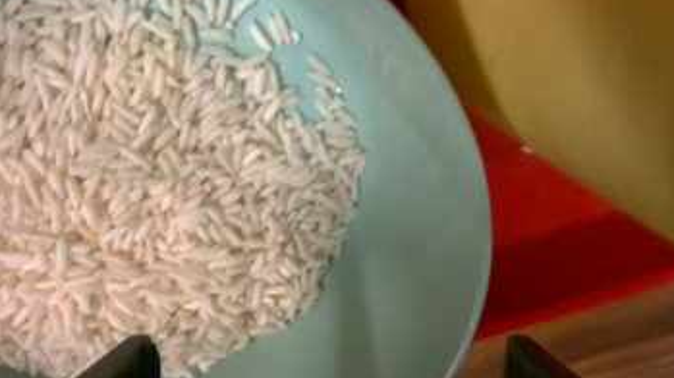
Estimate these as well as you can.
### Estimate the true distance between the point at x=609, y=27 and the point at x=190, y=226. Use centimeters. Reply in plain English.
About 9.1 cm apart.

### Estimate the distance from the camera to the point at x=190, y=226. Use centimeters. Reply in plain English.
It's about 13.2 cm away.

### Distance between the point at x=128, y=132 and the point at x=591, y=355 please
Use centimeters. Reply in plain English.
They're about 14.1 cm apart.

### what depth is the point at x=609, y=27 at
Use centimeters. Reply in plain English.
6.9 cm or so.

